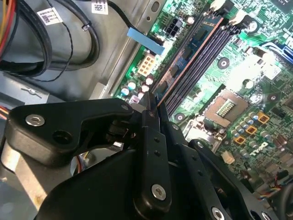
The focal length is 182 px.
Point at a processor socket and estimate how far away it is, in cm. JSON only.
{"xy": [224, 108], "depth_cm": 20.7}
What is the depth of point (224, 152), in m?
0.241
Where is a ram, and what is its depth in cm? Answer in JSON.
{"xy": [190, 50], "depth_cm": 15.8}
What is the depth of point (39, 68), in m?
0.172
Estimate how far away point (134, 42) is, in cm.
18.2
